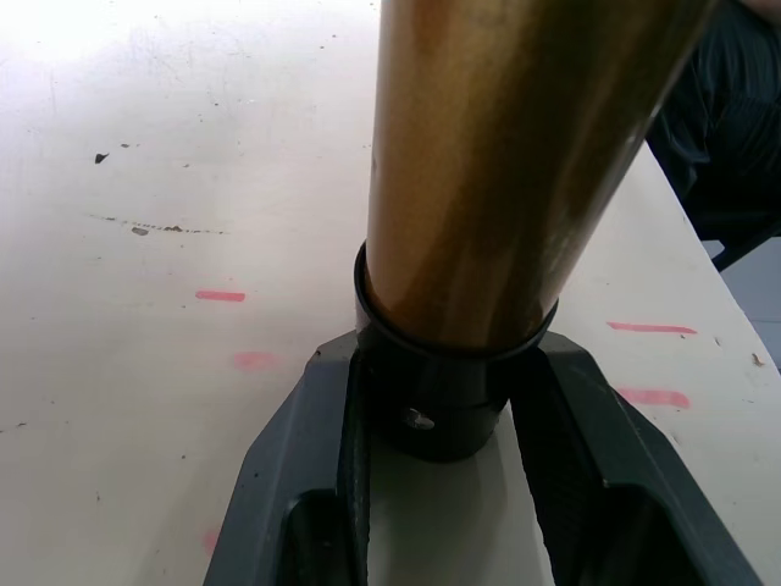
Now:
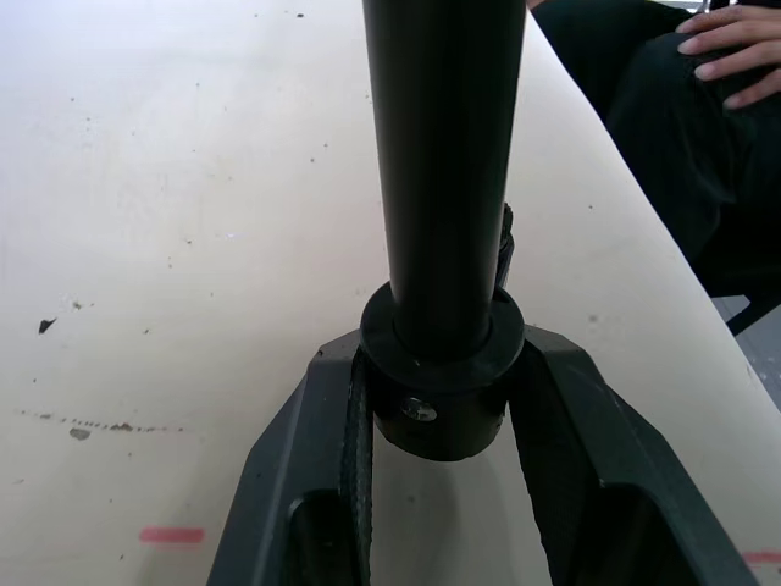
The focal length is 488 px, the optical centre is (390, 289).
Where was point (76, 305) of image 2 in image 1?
[124, 145]
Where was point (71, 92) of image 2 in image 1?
out of view
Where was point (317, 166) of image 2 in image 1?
[329, 53]
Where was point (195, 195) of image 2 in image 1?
[220, 70]
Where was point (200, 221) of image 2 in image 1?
[226, 90]
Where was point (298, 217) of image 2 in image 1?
[312, 92]
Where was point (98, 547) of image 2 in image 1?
[164, 301]
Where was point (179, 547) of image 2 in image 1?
[227, 303]
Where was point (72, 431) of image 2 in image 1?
[133, 229]
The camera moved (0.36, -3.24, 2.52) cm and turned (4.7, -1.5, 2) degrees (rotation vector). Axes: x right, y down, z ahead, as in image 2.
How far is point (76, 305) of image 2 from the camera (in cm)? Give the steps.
Same point in image 1: (124, 145)
Lens distortion: small
Without the rotation = (124, 145) rotated by (-4.7, 1.5, -2) degrees = (141, 198)
Disparity in y = 198 - 305 = -107 px
Pixels from centre = 198 - 289 = -91 px
Depth = (focal length * move down - pixels from centre * move ahead) / disparity = (488 * (-3.24) - (-91) * 2.52) / (-107) = (-1581.12 - (-229.32)) / (-107) = -1351.8 / (-107) = 12.6 cm
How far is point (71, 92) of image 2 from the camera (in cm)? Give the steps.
Same point in image 1: out of view, so can't triangulate
Estimated depth ≈ 20.2 cm
